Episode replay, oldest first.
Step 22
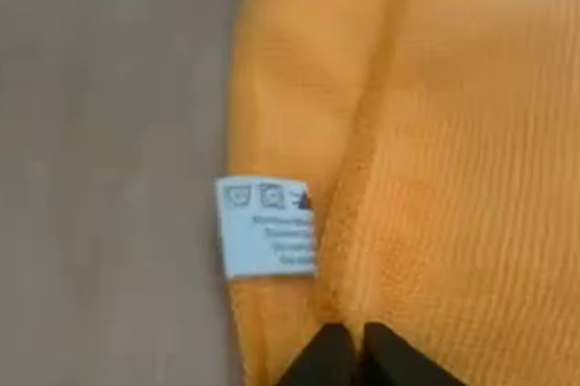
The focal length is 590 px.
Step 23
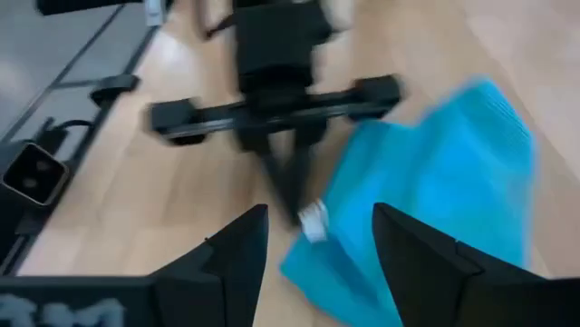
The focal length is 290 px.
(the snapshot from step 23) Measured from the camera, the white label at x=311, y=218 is 21 cm away.
